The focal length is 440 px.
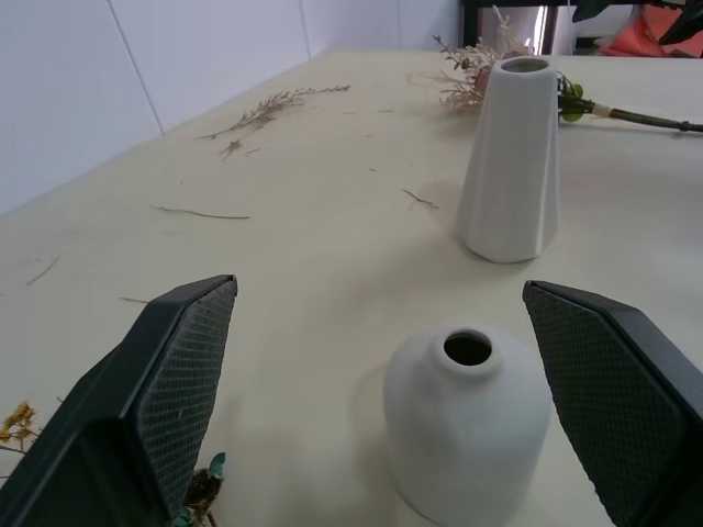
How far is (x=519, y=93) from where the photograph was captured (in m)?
0.259

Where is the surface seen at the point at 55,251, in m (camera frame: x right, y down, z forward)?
(-0.274, -0.012, 0.397)

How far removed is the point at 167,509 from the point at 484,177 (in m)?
0.271

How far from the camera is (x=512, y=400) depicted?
138mm

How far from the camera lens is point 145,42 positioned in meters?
0.587

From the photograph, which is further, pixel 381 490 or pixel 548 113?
pixel 548 113

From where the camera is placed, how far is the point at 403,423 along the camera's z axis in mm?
151

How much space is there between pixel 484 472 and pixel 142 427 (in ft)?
0.383

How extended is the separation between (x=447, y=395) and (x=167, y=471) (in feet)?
0.318

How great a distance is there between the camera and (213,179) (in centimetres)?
48.3

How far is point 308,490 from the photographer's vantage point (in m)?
0.183

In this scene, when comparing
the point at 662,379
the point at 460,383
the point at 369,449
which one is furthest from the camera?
the point at 369,449

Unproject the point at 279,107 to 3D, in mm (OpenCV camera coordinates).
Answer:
(-112, -248, 676)

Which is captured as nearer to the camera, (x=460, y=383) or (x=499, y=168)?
(x=460, y=383)

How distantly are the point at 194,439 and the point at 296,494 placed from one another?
4.93 inches

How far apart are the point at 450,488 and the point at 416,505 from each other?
2.8 cm

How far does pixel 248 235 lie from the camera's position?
37.2cm

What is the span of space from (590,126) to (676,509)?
504 mm

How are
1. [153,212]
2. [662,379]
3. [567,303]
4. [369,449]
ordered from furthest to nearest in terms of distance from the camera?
1. [153,212]
2. [369,449]
3. [567,303]
4. [662,379]

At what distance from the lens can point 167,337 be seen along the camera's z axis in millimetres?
68

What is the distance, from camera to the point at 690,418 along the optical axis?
57mm

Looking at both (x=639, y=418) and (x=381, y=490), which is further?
(x=381, y=490)

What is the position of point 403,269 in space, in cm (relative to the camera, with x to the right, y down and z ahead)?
(3.7, 0.3, 31.2)
